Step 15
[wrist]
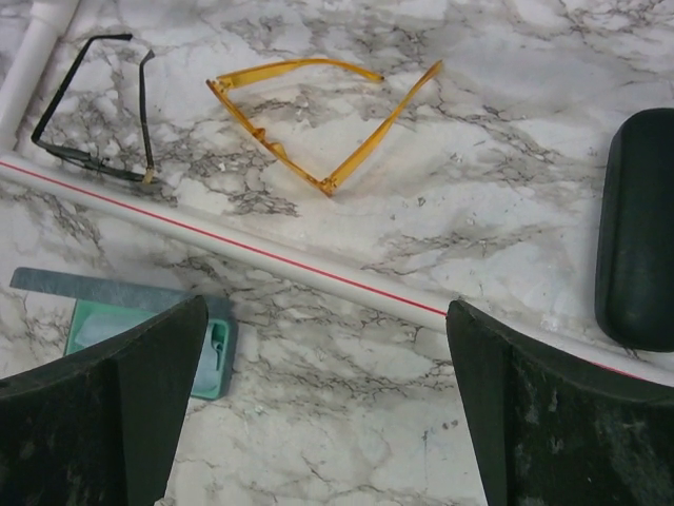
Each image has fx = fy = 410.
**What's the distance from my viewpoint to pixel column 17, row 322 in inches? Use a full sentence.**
Relative to the camera, pixel column 17, row 322 sits at a depth of 16.1 in.

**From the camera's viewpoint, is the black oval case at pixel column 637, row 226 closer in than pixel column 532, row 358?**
No

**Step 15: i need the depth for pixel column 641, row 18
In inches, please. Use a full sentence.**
The distance from the camera to pixel column 641, row 18 is 12.3 in.

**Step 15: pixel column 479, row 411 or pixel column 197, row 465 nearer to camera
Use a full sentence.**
The nearer to the camera, of pixel column 479, row 411 and pixel column 197, row 465, is pixel column 479, row 411.

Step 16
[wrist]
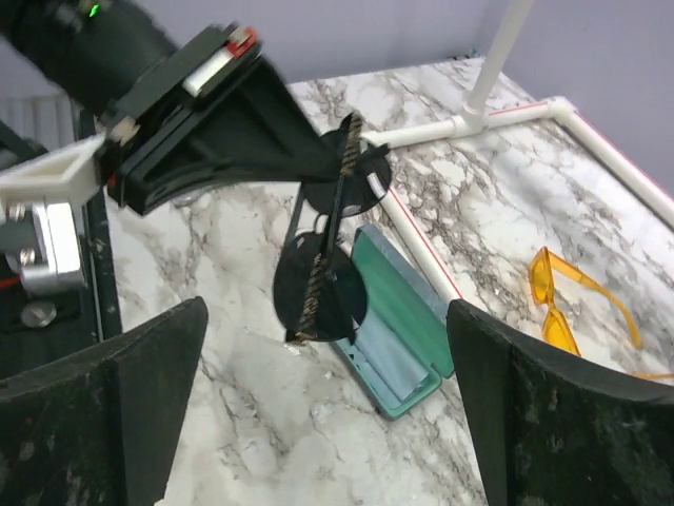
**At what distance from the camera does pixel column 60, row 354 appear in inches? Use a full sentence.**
The depth of pixel column 60, row 354 is 15.3 in.

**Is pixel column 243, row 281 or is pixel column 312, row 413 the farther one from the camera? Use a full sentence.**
In terms of distance to the camera, between pixel column 243, row 281 and pixel column 312, row 413 the larger belongs to pixel column 243, row 281.

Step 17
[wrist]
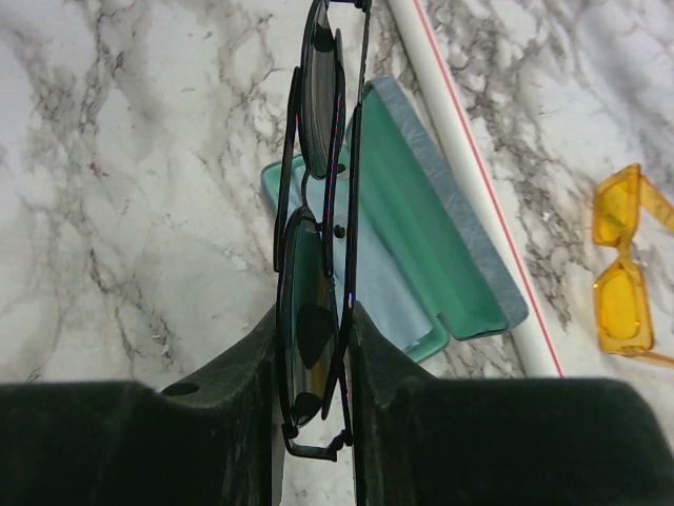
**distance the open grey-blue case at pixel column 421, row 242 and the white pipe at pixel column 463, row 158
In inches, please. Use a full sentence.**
Taking depth into account, the open grey-blue case at pixel column 421, row 242 and the white pipe at pixel column 463, row 158 are 3.2 in apart.

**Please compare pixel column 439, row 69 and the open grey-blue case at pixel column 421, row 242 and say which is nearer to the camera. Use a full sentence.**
Between pixel column 439, row 69 and the open grey-blue case at pixel column 421, row 242, the one closer to the camera is the open grey-blue case at pixel column 421, row 242.

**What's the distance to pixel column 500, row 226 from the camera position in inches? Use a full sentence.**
Pixel column 500, row 226 lies at roughly 11.4 in from the camera.

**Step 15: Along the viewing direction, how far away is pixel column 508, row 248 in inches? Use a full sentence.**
The z-distance from the camera to pixel column 508, row 248 is 12.2 in.

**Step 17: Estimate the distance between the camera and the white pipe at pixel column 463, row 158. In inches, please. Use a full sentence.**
Measured from the camera, the white pipe at pixel column 463, row 158 is 11.9 in away.

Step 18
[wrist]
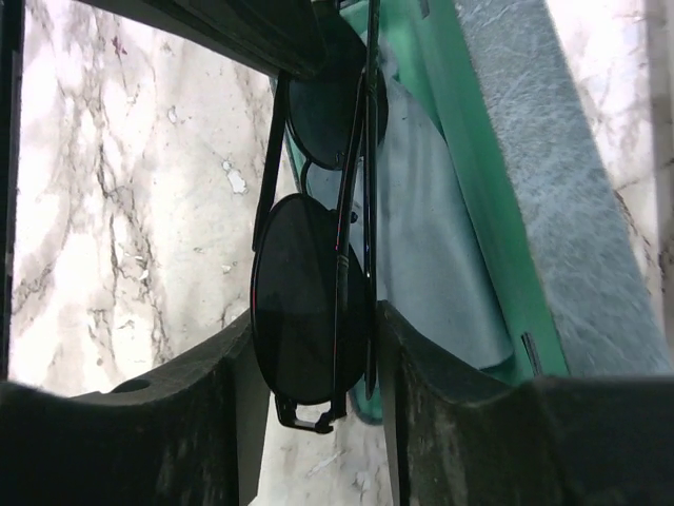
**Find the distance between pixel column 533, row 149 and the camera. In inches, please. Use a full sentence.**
The distance between the lens and pixel column 533, row 149 is 3.0 in.

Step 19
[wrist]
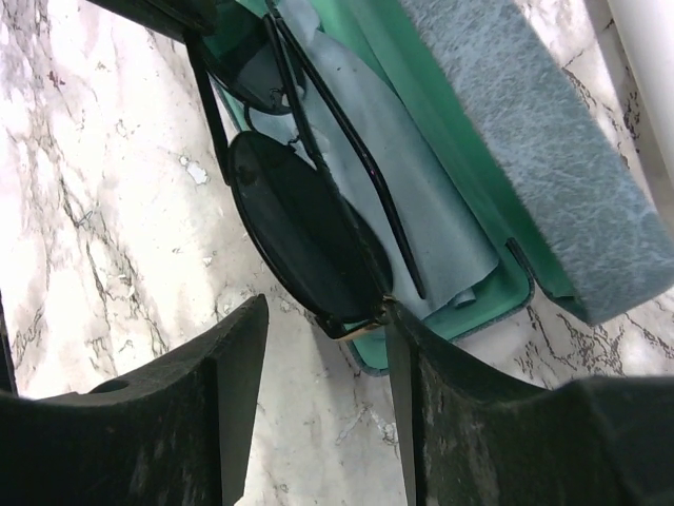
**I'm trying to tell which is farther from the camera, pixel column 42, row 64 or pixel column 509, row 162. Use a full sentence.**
Between pixel column 42, row 64 and pixel column 509, row 162, the object deeper in the scene is pixel column 42, row 64.

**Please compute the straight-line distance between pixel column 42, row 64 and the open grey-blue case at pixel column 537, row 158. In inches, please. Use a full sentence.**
The estimated distance from the open grey-blue case at pixel column 537, row 158 to pixel column 42, row 64 is 10.7 in.

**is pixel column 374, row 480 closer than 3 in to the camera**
No

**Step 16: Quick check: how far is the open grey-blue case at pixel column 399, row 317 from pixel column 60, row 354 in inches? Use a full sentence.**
Between the open grey-blue case at pixel column 399, row 317 and pixel column 60, row 354, the distance is 13.0 in.

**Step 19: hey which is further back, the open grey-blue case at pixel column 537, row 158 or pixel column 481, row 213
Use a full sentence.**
Of the two, the open grey-blue case at pixel column 537, row 158 and pixel column 481, row 213, the farther is pixel column 481, row 213.

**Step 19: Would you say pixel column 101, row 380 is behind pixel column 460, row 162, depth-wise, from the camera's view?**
Yes

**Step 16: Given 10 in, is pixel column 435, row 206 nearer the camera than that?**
No

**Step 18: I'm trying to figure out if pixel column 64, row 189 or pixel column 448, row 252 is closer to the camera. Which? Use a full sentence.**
Of pixel column 64, row 189 and pixel column 448, row 252, the lower depth value goes to pixel column 448, row 252.

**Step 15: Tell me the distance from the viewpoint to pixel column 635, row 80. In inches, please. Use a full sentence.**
From the lens, pixel column 635, row 80 is about 12.1 in away.

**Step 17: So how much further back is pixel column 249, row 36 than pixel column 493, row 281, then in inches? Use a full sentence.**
With pixel column 493, row 281 set to zero depth, pixel column 249, row 36 sits at 4.4 in.

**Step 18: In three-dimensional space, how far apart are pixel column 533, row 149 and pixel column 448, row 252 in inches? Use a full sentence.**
Pixel column 533, row 149 and pixel column 448, row 252 are 3.0 in apart.

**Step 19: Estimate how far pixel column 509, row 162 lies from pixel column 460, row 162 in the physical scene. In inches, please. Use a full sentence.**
The vector from pixel column 460, row 162 to pixel column 509, row 162 has a length of 2.5 in.

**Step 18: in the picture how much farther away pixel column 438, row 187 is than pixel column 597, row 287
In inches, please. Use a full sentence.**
Taking pixel column 597, row 287 as the reference, pixel column 438, row 187 is farther away by 3.2 in.

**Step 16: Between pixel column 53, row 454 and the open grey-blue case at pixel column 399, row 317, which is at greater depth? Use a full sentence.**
Measured from the camera, the farther of pixel column 53, row 454 and the open grey-blue case at pixel column 399, row 317 is the open grey-blue case at pixel column 399, row 317.

